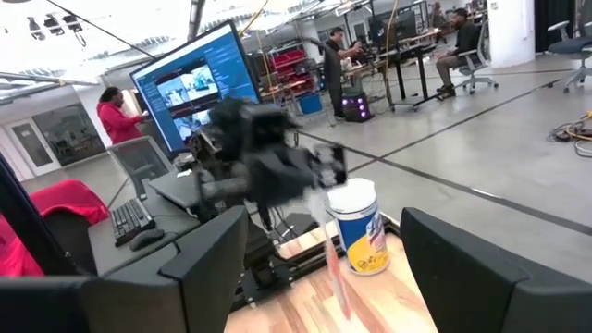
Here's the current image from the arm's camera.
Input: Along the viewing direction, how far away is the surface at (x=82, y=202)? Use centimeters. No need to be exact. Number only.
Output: 154
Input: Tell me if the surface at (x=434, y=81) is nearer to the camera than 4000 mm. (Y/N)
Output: N
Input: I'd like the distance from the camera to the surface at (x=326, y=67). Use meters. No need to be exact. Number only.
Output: 5.31
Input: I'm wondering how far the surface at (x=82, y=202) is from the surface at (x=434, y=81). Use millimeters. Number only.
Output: 5599
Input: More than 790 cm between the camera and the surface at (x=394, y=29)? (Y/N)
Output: N
